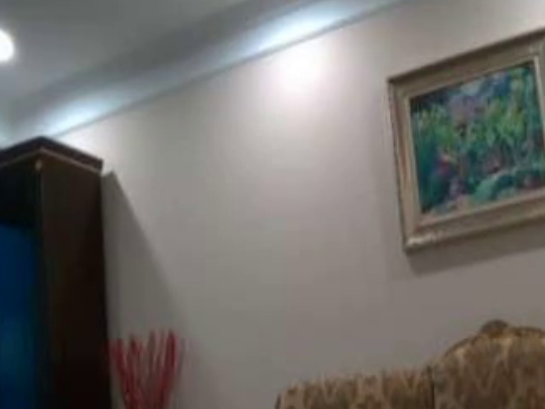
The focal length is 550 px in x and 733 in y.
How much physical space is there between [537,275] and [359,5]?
54.30 inches

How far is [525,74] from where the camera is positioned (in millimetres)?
2398

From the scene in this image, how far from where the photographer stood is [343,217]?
276.0cm

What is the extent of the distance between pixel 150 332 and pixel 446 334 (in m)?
1.687

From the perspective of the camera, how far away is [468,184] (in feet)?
8.132

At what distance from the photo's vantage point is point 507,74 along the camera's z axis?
2.442m

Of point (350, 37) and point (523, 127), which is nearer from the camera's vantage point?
point (523, 127)

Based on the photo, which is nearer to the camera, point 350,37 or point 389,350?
point 389,350

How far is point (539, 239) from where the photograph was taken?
7.514 feet

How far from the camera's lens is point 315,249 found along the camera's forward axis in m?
2.812

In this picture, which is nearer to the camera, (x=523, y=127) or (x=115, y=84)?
(x=523, y=127)

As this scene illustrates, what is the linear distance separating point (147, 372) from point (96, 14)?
1461 mm

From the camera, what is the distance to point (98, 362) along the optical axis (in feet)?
10.700

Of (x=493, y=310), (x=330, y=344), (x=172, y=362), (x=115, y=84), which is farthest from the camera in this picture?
(x=115, y=84)

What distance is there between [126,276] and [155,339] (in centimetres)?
37.3

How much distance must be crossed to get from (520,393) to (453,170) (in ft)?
2.867

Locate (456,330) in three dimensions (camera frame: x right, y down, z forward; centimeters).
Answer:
(84.7, 43.4, 240.8)

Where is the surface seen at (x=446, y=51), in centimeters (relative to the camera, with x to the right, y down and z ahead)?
(85.1, -56.5, 262.8)

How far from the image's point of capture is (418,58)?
2693 mm

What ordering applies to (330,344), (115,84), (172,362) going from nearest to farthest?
(330,344) → (172,362) → (115,84)

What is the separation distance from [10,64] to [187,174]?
1188 mm

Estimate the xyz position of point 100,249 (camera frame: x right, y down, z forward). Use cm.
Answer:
(-98.6, 20.8, 342.2)

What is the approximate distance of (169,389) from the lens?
303.9 centimetres
